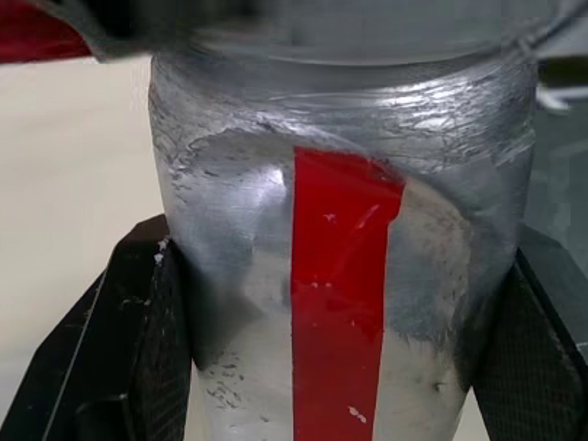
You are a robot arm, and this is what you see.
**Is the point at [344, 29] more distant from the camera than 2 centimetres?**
Yep

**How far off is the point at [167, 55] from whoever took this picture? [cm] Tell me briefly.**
6.4 centimetres, roughly.

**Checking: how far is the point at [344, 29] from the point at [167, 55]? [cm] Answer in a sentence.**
I get 2.2 centimetres.

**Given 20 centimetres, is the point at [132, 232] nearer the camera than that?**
Yep

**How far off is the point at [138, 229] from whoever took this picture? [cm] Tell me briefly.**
Somewhere near 8.3 centimetres.

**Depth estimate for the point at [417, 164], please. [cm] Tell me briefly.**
Maybe 6.1 centimetres.

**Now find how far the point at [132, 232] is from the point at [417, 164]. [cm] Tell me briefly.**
Roughly 4.2 centimetres.

